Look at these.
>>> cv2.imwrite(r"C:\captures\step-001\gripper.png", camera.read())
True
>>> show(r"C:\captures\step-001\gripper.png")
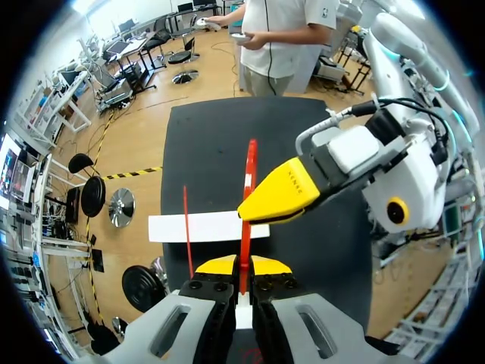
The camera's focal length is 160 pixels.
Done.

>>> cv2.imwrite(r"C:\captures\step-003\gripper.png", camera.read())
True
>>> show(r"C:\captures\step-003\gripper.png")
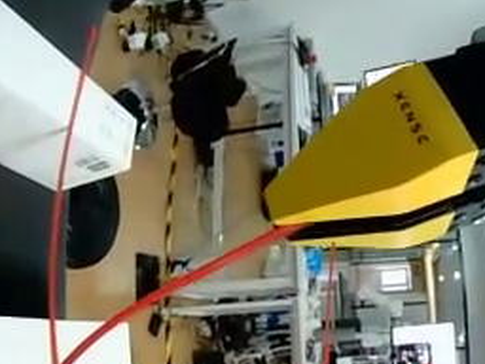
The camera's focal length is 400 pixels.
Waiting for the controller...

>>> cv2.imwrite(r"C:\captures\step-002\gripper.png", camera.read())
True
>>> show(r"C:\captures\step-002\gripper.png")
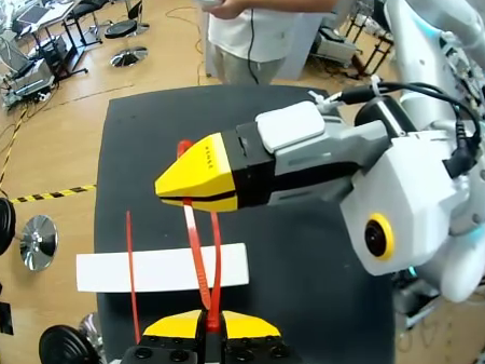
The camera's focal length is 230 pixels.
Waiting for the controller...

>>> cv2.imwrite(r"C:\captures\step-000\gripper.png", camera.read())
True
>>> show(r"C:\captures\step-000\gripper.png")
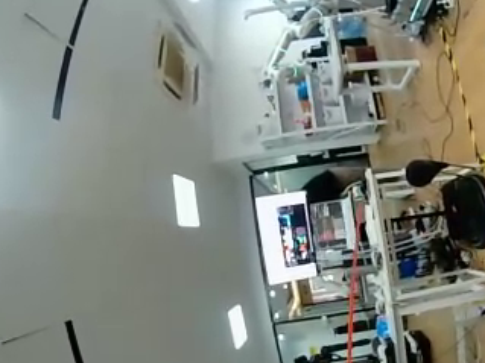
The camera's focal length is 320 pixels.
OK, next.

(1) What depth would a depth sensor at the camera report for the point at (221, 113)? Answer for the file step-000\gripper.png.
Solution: 5013 mm.
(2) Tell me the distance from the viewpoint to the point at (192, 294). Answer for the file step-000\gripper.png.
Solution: 3536 mm.
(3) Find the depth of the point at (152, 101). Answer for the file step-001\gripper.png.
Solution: 1591 mm.
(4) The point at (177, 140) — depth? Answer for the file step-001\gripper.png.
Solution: 514 mm.
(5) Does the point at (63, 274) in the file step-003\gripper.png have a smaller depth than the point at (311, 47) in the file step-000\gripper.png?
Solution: Yes.
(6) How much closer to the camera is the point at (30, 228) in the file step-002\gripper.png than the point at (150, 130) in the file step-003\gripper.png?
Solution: 1085 mm.
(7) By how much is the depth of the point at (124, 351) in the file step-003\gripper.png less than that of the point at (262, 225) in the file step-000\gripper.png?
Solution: 1841 mm.
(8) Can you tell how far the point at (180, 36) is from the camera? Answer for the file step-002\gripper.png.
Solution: 2072 mm.
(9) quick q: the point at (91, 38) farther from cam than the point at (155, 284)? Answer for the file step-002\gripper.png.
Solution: Yes.
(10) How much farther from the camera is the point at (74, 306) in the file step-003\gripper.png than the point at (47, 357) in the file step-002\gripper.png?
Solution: 952 mm.
